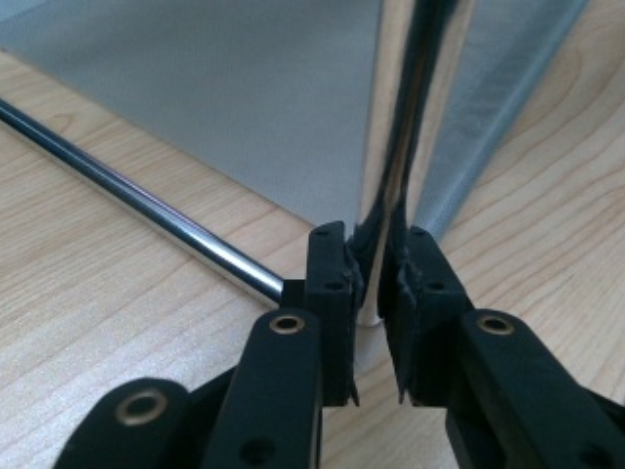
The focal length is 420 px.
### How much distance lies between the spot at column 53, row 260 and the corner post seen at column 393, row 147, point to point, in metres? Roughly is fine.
0.13

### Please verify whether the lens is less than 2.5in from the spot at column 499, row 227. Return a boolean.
false

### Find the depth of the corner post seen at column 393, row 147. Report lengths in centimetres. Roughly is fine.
7

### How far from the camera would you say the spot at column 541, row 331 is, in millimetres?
129

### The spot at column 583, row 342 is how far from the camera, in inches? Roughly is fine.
5

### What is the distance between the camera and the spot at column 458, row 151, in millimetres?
172

